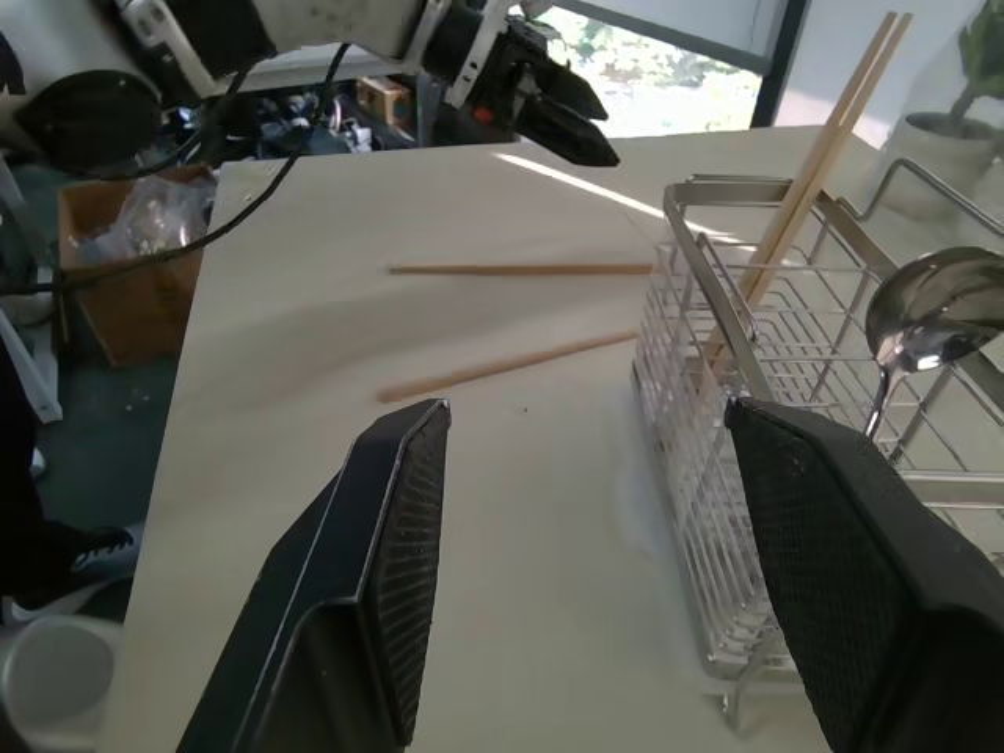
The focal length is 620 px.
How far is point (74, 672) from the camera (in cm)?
40.3
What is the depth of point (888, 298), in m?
0.216
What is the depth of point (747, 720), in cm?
25.0
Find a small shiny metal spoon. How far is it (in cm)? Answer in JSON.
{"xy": [935, 312], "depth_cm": 21.0}
